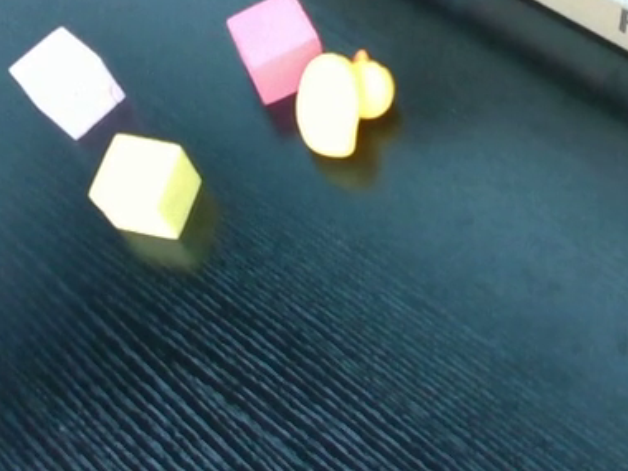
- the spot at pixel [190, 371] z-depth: 451 mm
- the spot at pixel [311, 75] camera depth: 481 mm
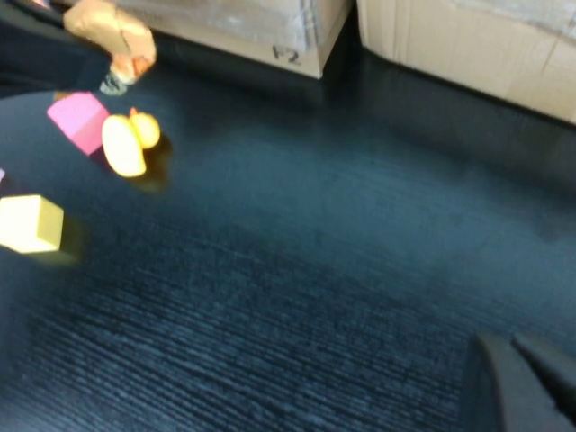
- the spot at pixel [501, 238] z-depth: 397 mm
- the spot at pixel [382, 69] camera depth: 457 mm
